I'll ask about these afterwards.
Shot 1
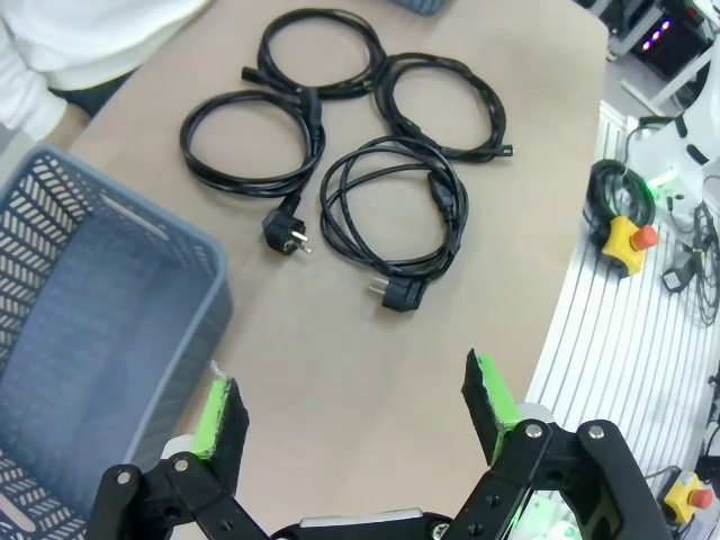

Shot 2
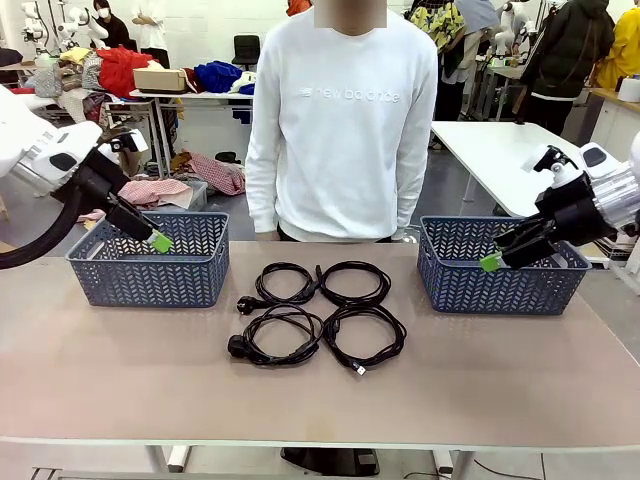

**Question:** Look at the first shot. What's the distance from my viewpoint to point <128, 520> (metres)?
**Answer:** 0.071 m

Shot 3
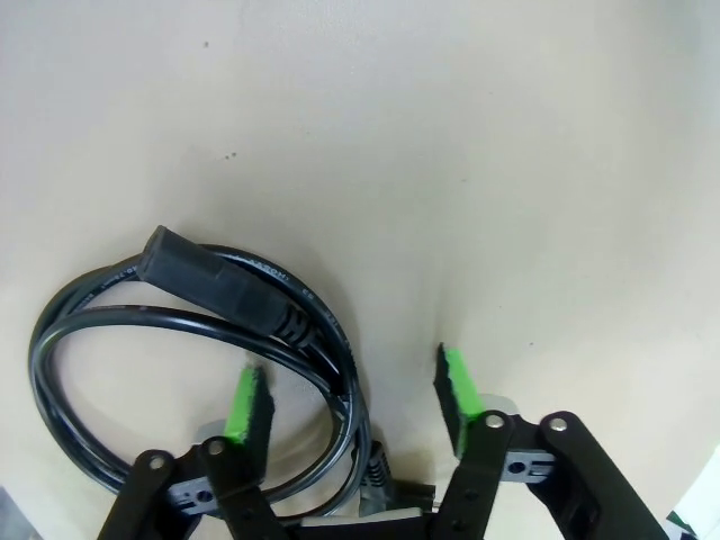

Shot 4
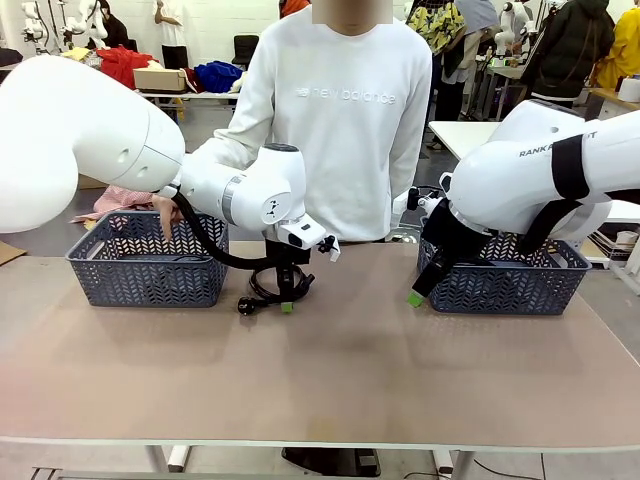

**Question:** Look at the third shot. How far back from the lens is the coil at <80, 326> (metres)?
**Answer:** 0.127 m

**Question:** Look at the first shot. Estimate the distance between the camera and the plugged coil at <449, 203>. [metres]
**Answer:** 0.431 m

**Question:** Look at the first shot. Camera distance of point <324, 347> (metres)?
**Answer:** 0.383 m

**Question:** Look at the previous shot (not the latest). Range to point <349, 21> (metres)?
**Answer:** 0.106 m

